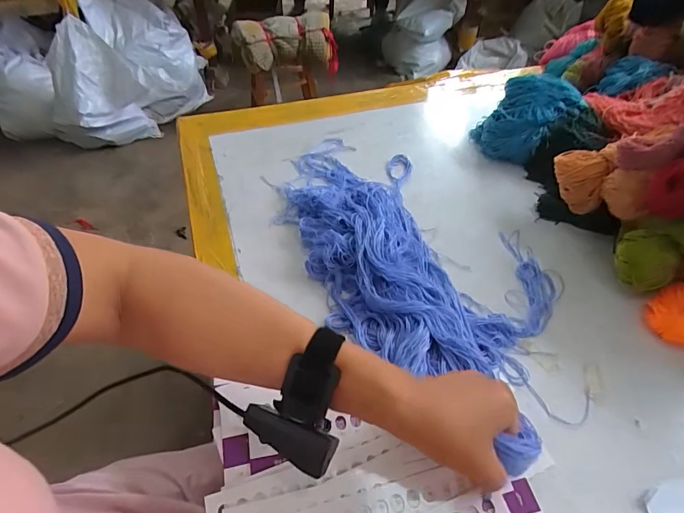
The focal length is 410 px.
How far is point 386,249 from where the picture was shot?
46.3 cm

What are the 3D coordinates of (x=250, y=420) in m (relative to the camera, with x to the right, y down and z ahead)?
(-0.069, 0.124, 0.307)

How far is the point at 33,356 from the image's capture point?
0.235 meters

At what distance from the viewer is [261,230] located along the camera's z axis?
54.7 centimetres

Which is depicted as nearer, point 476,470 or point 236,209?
point 476,470

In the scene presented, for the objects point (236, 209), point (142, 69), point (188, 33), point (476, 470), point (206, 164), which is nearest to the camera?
point (476, 470)

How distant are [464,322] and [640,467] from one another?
18.6 cm

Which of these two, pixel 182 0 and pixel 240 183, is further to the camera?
pixel 182 0

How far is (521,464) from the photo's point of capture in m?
0.308

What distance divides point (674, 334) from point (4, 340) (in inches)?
22.17

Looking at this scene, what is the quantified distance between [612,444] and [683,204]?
247 mm

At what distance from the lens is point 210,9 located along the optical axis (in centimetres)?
226.0

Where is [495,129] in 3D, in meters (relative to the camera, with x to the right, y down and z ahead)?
(0.244, -0.203, 0.650)

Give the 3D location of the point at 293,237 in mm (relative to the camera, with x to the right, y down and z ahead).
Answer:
(-63, -25, 533)

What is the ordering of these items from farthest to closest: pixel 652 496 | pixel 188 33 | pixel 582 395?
pixel 188 33
pixel 582 395
pixel 652 496

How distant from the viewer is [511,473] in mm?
311

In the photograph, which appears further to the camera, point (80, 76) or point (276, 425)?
point (80, 76)

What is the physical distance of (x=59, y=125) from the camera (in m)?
1.764

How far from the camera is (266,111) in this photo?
0.790 m

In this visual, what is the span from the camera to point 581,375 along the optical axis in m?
0.408

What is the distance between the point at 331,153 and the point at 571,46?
2.132 feet

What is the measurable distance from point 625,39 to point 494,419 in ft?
2.601

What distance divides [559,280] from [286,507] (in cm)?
39.0
